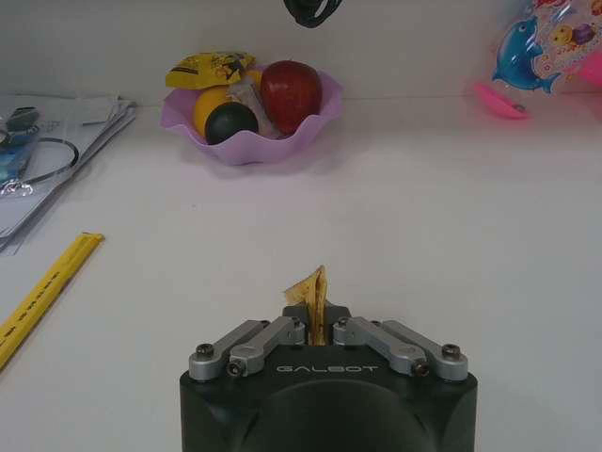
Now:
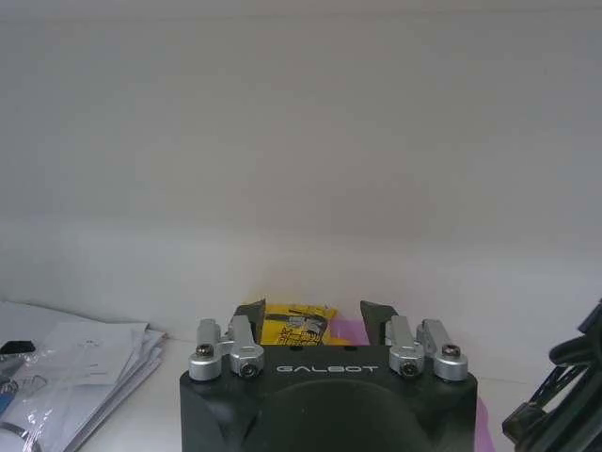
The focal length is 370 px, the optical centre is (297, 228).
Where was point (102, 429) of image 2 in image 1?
[106, 146]
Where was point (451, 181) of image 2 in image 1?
out of view
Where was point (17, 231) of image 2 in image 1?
out of view
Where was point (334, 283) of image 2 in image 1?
[250, 36]
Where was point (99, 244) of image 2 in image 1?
[61, 27]
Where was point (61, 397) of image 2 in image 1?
[72, 128]
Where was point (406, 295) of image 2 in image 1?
[302, 38]
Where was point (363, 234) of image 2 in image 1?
out of view
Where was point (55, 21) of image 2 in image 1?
out of view
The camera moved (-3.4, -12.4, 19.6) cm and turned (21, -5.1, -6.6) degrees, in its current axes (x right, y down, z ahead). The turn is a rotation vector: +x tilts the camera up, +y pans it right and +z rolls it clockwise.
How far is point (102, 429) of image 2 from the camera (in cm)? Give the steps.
Same point in image 1: (106, 146)
Lens distortion: small
Without the rotation = (106, 146) rotated by (-21, 5.1, 6.6) degrees = (152, 265)
Parallax in y = 265 - 429 = -164 px
Pixels from centre = 265 - 228 = 37 px
Depth = (focal length · move down - pixels from centre · move ahead) / parallax = (370 · (-12.4) - 37 · 19.6) / (-164) = (-4588 - 725.2) / (-164) = -5313.2 / (-164) = 32.4 cm
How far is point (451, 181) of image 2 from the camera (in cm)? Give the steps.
Same point in image 1: out of view, so can't triangulate
Depth by eye ≈ 31.3 cm
